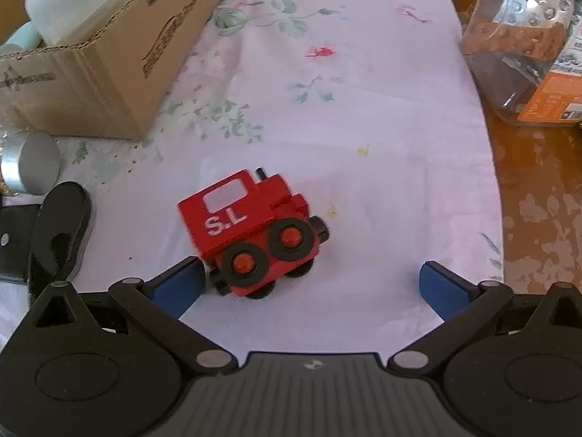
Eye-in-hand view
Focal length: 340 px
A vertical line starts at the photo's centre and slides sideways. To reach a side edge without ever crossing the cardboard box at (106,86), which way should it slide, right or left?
right
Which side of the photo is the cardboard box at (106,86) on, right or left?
left
